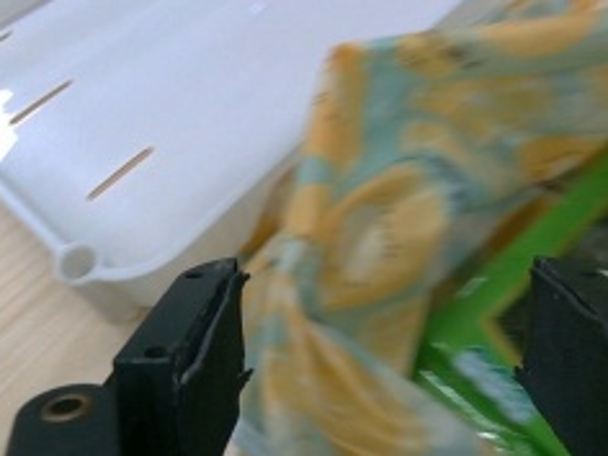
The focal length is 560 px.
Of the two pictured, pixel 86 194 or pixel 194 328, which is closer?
pixel 194 328

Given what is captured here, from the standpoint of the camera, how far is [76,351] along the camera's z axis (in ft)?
0.699

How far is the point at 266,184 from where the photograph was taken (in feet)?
0.684

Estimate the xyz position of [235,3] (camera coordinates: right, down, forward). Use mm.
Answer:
(-35, -117, 303)

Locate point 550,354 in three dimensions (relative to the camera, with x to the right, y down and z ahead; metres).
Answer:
(0.041, 0.021, 0.089)

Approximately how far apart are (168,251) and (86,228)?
6.2cm

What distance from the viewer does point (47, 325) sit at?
0.219 m

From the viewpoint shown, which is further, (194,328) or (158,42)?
(158,42)

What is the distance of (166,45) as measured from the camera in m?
0.290

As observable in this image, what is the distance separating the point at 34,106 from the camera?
27.3 centimetres

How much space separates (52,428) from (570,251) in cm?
18.6

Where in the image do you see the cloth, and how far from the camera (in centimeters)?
(377, 230), 17.0 centimeters

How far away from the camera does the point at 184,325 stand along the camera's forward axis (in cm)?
7.8

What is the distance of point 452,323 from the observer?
190 millimetres

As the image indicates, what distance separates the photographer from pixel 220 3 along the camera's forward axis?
0.304 meters

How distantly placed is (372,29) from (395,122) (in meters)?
0.127

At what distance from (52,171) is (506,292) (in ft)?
0.642

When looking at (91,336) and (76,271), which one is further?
(91,336)
